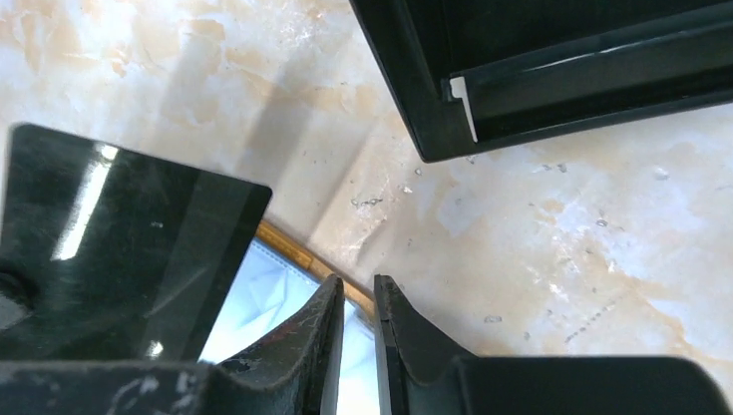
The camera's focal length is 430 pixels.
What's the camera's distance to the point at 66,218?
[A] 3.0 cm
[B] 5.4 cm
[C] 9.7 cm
[C]
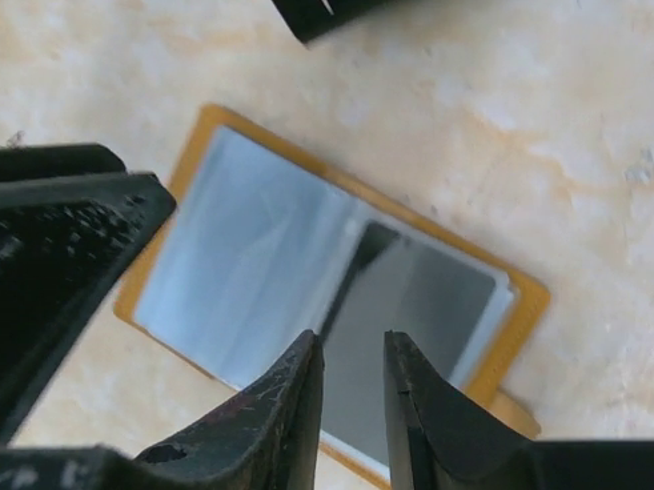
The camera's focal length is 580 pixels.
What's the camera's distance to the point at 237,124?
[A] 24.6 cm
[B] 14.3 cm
[A]
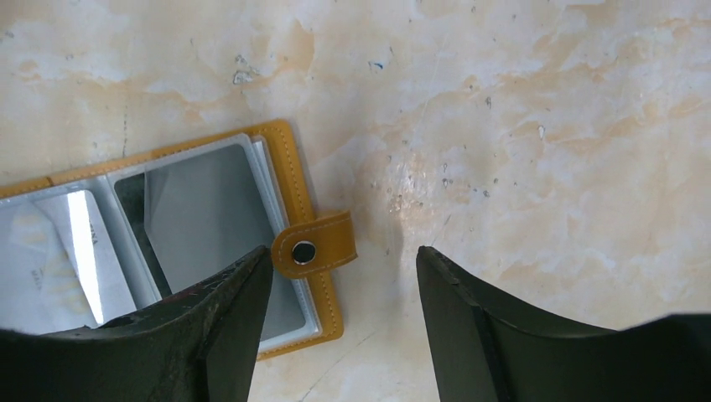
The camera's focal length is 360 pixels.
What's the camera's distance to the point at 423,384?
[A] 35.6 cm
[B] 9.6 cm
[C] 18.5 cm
[C]
